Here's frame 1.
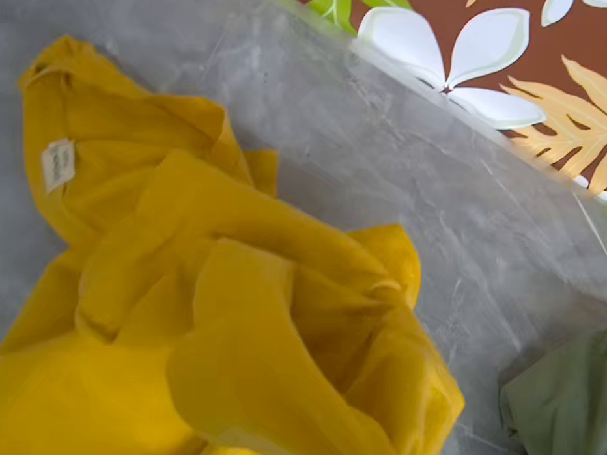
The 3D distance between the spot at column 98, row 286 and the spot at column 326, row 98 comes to 26cm.
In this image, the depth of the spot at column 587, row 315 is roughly 43cm.
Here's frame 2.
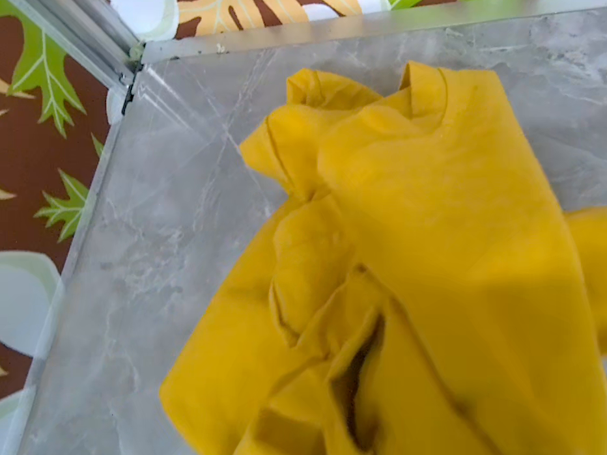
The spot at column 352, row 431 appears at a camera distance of 14cm.
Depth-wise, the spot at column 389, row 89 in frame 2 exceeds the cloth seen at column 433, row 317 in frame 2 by 17cm.
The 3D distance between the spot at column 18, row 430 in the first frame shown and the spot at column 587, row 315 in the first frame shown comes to 48cm.
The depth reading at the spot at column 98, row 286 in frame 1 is 22cm.
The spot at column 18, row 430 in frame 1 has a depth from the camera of 20cm.
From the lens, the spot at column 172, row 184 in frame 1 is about 23cm away.
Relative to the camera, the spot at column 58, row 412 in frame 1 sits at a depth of 20cm.
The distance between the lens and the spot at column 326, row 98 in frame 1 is 41cm.
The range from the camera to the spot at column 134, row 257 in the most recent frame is 32cm.
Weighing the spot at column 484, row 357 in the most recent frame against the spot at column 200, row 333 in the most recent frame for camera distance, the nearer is the spot at column 484, row 357 in the most recent frame.
